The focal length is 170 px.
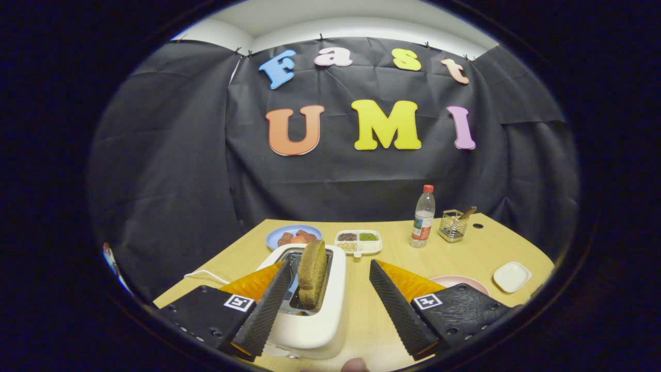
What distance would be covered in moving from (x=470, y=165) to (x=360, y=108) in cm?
77.0

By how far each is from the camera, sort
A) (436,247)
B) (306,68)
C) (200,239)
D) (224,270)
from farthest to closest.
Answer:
1. (306,68)
2. (200,239)
3. (436,247)
4. (224,270)

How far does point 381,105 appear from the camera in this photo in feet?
2.503

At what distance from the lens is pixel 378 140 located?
2.635 ft

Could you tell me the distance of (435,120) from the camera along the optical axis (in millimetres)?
742

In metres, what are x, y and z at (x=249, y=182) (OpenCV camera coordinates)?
(-0.489, -0.043, 0.855)

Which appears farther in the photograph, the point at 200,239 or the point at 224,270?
the point at 200,239

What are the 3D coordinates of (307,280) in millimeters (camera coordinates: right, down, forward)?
(-26, 98, 131)

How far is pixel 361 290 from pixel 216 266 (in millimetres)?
423

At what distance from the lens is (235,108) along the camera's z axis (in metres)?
0.753

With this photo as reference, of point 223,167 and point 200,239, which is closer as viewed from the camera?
point 200,239

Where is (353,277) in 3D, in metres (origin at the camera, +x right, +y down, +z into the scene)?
(0.047, 0.255, 0.361)

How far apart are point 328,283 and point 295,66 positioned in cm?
118.0

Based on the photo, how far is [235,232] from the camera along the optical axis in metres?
0.840

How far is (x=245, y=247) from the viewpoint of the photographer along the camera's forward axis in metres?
0.505

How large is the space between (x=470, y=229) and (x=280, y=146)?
1.049 metres

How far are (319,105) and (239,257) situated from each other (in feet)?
2.877

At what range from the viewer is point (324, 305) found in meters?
0.128

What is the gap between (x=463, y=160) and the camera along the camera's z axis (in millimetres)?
758

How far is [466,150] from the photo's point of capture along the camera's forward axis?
0.744 metres

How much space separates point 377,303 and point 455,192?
87.3cm

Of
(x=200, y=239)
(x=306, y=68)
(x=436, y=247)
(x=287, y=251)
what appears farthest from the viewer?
(x=306, y=68)

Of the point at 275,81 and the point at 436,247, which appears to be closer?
the point at 436,247
